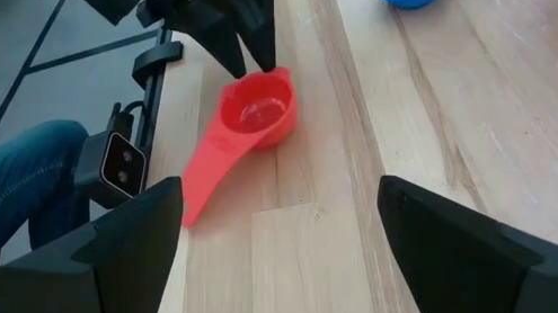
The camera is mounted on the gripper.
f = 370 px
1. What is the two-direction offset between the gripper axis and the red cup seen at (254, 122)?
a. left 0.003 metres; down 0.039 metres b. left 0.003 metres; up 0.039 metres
a.
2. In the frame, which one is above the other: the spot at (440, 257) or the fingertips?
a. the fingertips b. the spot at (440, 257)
a.
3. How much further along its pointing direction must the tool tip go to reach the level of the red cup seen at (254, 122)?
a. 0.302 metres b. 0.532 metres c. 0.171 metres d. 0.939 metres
c.
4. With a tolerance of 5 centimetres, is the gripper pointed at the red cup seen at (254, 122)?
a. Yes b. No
a.
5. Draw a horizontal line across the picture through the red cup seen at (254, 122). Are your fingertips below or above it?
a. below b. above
a.
